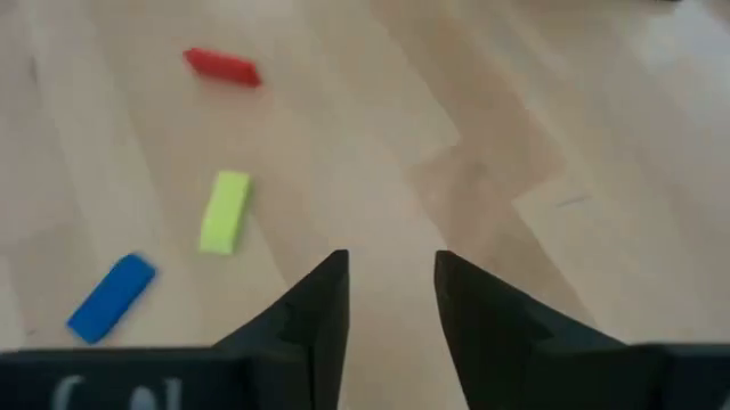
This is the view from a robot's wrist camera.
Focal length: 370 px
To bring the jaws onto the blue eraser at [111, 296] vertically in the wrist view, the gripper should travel 6.7 centimeters down.
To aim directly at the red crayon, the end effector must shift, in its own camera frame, up.
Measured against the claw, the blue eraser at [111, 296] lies left.
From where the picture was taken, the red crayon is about 24.6 centimeters away.
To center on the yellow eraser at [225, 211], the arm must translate left.
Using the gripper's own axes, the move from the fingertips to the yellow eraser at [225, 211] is 9.4 centimeters left, 2.6 centimeters down and 11.0 centimeters forward.
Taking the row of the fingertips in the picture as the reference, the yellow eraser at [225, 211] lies above it.
